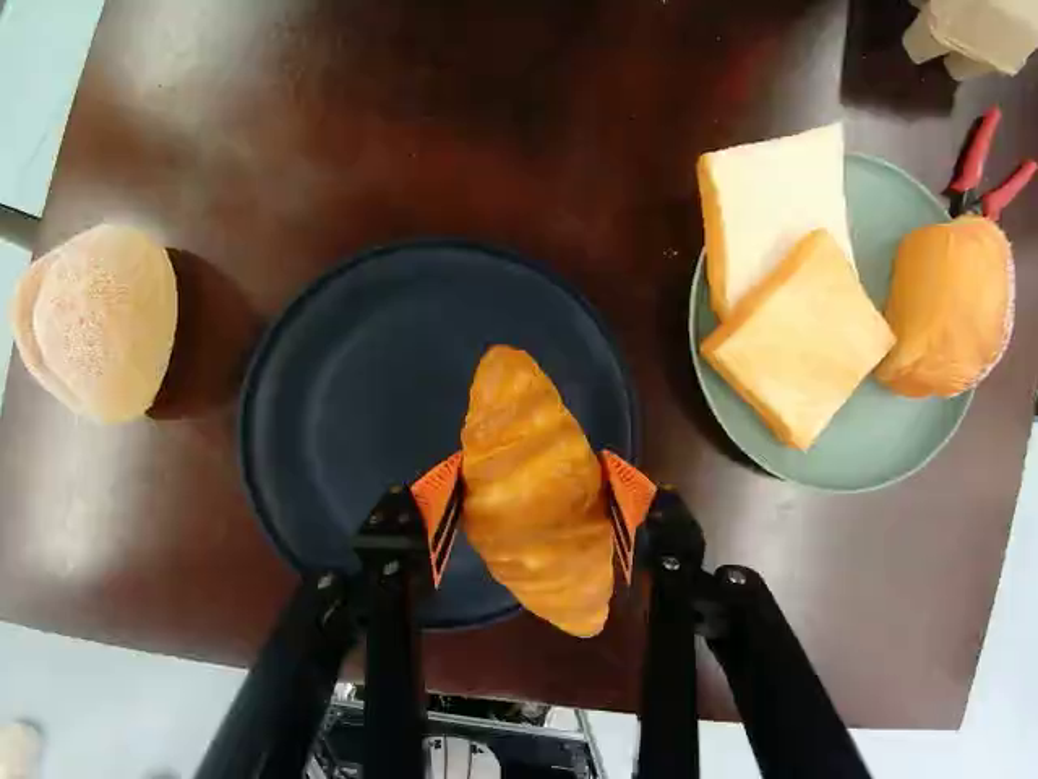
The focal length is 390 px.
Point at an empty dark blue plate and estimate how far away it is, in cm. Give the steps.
Location: (349, 408)
Edges: (241, 458), (596, 315)
Size in the image = sqrt((596 - 241)^2 + (458 - 315)^2) = 383 px
Actual size ≈ 24.7 cm
Distance = focal length * actual size / size in the image = 390 * 24.7 / 383 = 25.2 cm
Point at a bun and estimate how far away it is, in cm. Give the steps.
Location: (949, 310)
Edges: (935, 397), (967, 213)
Size in the image = sqrt((967 - 935)^2 + (397 - 213)^2) = 187 px
Actual size ≈ 13.2 cm
Distance = focal length * actual size / size in the image = 390 * 13.2 / 187 = 27.5 cm
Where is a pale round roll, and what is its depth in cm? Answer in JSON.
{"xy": [102, 322], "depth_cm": 19.6}
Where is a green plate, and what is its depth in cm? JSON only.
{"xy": [844, 474], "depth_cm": 29.7}
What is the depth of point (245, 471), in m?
0.238
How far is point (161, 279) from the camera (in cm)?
22.2
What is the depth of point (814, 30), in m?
0.299
